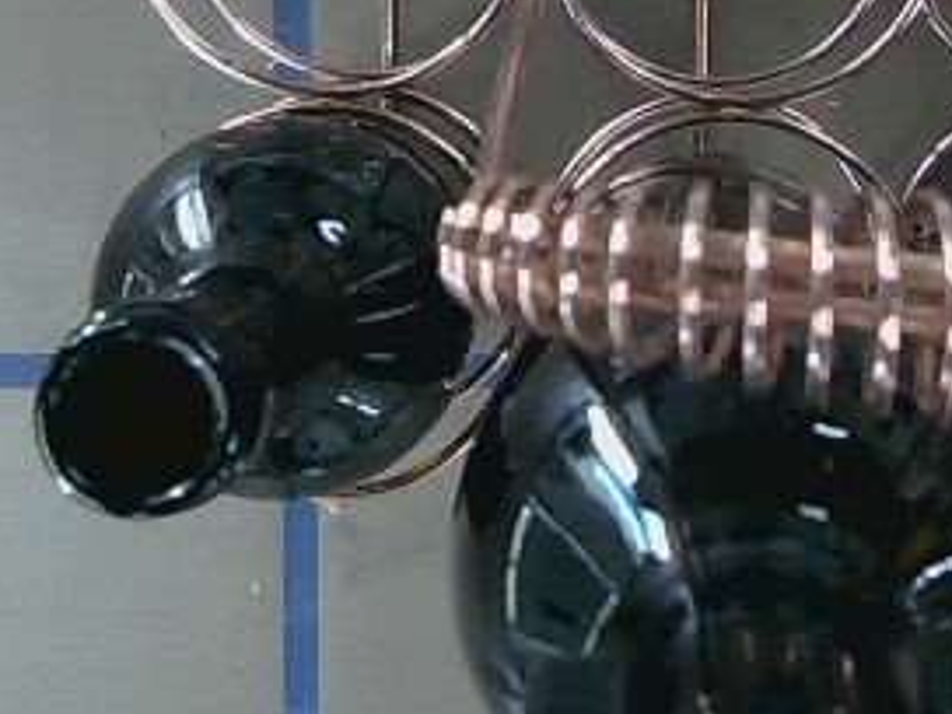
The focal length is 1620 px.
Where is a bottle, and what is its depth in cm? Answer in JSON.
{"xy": [274, 341], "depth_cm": 23.0}
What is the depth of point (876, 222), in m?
0.136
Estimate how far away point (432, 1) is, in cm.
45.0
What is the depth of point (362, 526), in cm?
46.9
